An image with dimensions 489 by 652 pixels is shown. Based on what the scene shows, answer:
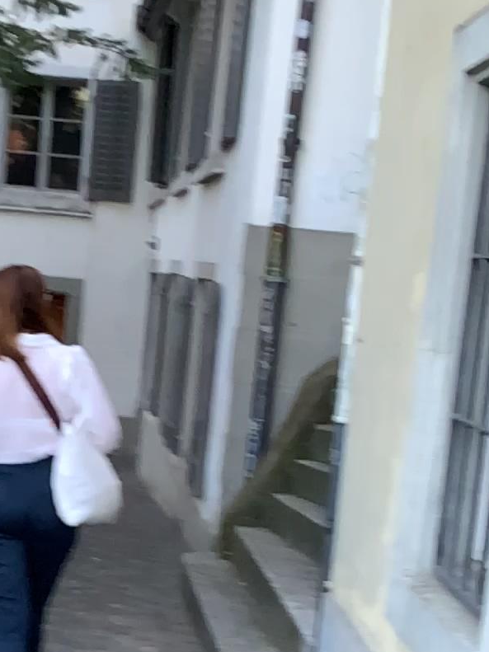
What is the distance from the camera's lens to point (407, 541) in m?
3.85

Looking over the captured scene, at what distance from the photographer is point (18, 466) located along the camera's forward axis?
13.6 ft

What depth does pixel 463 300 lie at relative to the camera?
12.0ft

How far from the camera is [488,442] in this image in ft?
10.7

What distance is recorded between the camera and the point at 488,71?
11.3 ft
